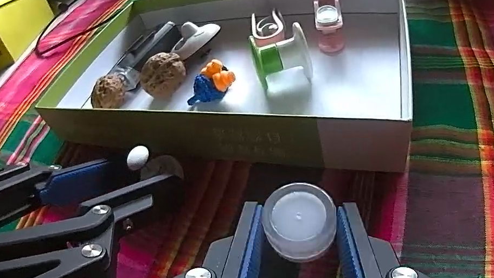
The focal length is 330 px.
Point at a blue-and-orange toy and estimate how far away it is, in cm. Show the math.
Position in the image: (212, 81)
Edges: (195, 76), (222, 98)
Apparent size = √((222 - 195)² + (98 - 76)²) = 35 px
Real size ≈ 2.1 cm
Distance from the camera = focal length · real size / apparent size = 330 · 2.1 / 35 = 19.8 cm
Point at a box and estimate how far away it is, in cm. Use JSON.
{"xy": [351, 118], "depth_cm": 12.5}
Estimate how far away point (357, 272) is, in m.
0.081
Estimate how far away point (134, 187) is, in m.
0.128
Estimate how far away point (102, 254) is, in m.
0.082
